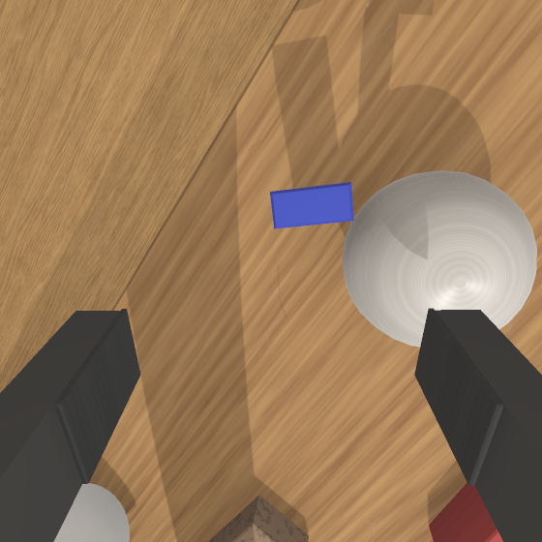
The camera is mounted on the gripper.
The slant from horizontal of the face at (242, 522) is 90 degrees.
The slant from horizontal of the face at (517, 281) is 36 degrees.
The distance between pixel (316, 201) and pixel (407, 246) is 3.4 cm.
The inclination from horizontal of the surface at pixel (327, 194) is 0 degrees.
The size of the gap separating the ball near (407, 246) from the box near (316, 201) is 0.4 cm.
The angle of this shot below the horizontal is 74 degrees.
